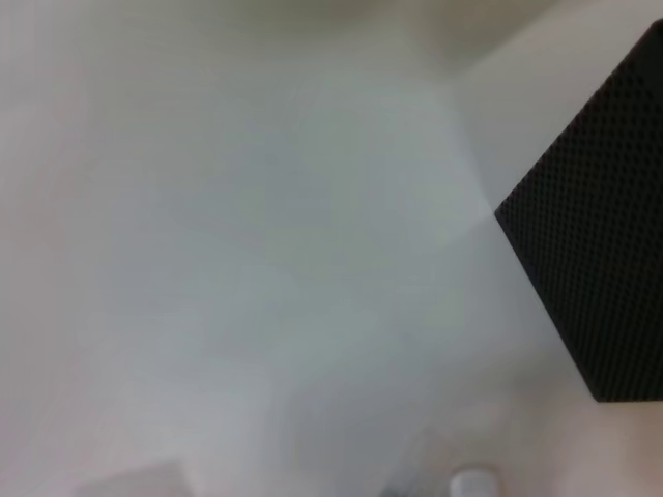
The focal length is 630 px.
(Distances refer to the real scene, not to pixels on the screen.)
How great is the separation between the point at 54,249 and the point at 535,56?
18.4 centimetres

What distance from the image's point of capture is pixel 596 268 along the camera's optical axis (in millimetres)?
169

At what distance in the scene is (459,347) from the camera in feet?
0.683

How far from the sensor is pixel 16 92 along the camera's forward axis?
22.9 cm

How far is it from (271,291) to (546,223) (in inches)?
3.56

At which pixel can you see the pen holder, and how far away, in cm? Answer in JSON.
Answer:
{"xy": [601, 260], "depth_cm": 16.5}

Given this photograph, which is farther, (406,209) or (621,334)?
(406,209)

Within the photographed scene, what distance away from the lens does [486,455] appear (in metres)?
0.200

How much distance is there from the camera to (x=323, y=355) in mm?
207

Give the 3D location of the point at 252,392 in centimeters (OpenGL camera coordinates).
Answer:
(-2.8, -4.6, -20.4)

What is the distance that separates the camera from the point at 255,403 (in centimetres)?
20.3

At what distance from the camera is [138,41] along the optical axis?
234mm

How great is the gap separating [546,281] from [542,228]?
0.021m

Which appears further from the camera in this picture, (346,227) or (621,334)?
(346,227)

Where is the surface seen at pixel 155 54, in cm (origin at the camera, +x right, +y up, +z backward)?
(-6.7, 7.2, -23.3)

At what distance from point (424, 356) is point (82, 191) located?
13.1 centimetres

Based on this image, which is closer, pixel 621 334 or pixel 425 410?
pixel 621 334

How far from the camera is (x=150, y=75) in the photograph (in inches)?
9.08
